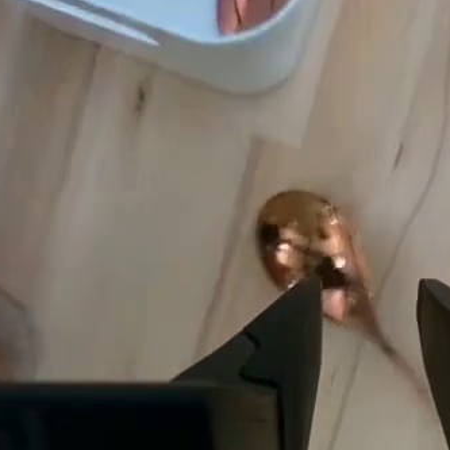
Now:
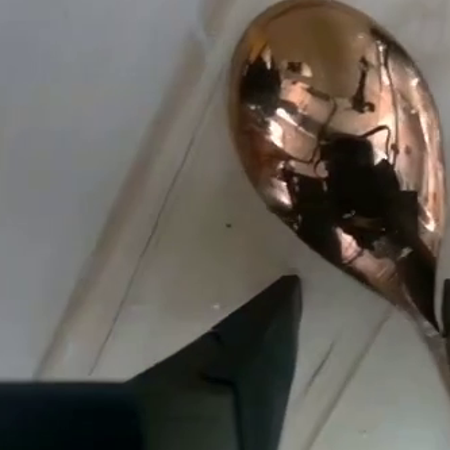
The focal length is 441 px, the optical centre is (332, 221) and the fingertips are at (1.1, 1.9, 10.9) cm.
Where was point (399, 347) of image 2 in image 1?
[375, 366]
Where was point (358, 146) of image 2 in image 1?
[325, 256]
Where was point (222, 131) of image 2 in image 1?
[253, 258]
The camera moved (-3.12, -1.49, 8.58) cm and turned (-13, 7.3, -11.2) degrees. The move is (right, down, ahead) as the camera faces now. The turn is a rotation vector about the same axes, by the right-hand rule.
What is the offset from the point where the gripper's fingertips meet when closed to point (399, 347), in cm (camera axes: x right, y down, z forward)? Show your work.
In image 1: (375, 366)
Lens distortion: small
Corrected for the turn = (375, 366) rotated by (13, -7.3, 11.2) degrees = (300, 261)
Disparity in x = 300 - 399 = -99 px
Pixels from centre = 300 - 332 = -32 px
Depth = (focal length * move right - pixels from centre * move ahead) / disparity = (441 * (-3.12) - (-32) * 8.58) / (-99) = (-1375.92 - (-274.56)) / (-99) = -1101.36 / (-99) = 11.1 cm
Right of the camera = (x - centre x) * depth / focal length = (399 - 332) * 11.1 / 441 = 1.7 cm
Down from the camera = (y - centre y) * depth / focal length = (347 - 221) * 11.1 / 441 = 3.2 cm
From the fingertips = (right, down, depth) - fingertips = (1.7, 3.2, 11.1) - (1.1, 1.9, 10.9) = (0.6, 1.3, 0.2) cm
Would the fingertips close on that exact spot? maybe
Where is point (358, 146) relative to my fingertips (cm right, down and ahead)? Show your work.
In image 1: (325, 256)
Lens distortion: small
Corrected for the turn = (325, 256) rotated by (13, -7.3, 11.2) degrees = (271, 148)
Disparity in x = 271 - 358 = -87 px
Pixels from centre = 271 - 332 = -61 px
Depth = (focal length * move right - pixels from centre * move ahead) / disparity = (441 * (-3.12) - (-61) * 8.58) / (-87) = (-1375.92 - (-523.38)) / (-87) = -852.54 / (-87) = 9.8 cm
Right of the camera = (x - centre x) * depth / focal length = (358 - 332) * 9.8 / 441 = 0.6 cm
Down from the camera = (y - centre y) * depth / focal length = (146 - 221) * 9.8 / 441 = -1.7 cm
From the fingertips = (right, down, depth) - fingertips = (0.6, -1.7, 9.8) - (1.1, 1.9, 10.9) = (-0.5, -3.6, -1.1) cm
Would the fingertips close on that exact spot? no
